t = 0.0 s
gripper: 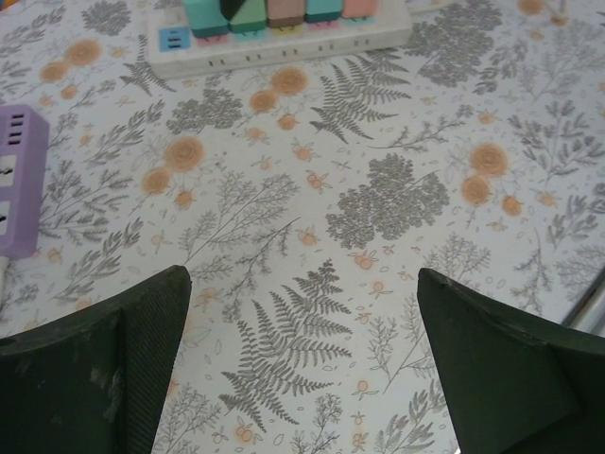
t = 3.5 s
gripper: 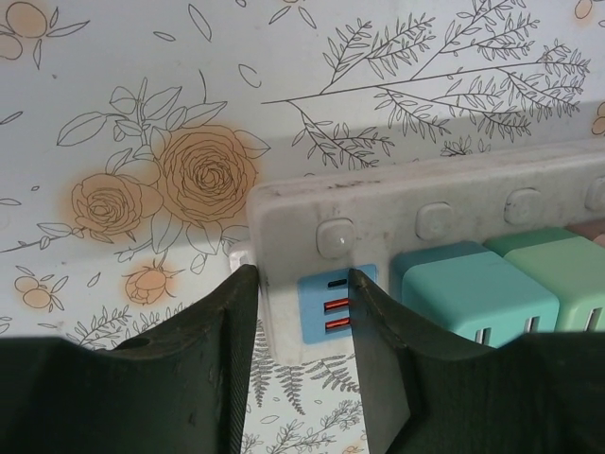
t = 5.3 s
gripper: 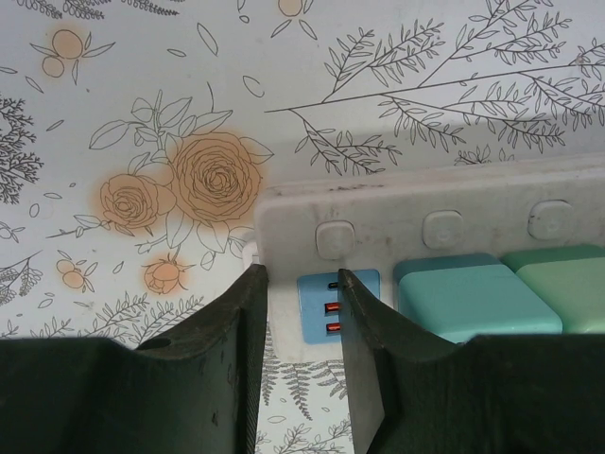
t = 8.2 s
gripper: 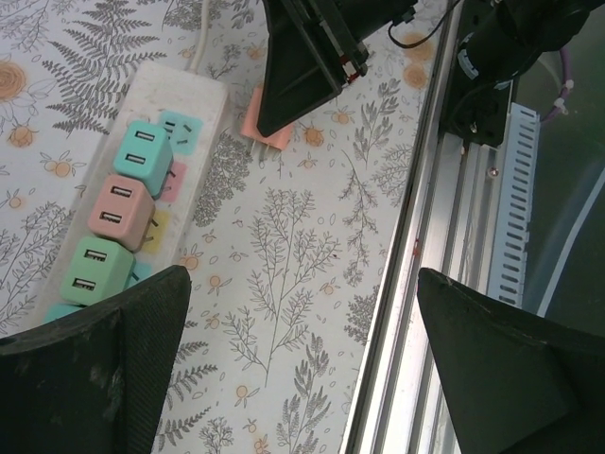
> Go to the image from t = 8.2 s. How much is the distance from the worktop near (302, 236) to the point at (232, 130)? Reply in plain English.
That's roughly 119 mm.
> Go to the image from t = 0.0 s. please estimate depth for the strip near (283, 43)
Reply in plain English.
Its depth is about 416 mm.
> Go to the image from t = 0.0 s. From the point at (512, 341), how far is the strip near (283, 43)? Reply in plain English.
My estimate is 415 mm.
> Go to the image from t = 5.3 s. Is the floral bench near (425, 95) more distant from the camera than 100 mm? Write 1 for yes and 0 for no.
1
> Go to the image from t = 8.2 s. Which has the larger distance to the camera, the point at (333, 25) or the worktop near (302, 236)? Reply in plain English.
The worktop near (302, 236) is further.
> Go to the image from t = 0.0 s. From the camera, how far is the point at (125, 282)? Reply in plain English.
352 mm from the camera.
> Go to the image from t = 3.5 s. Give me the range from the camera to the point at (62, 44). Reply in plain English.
About 126 mm from the camera.
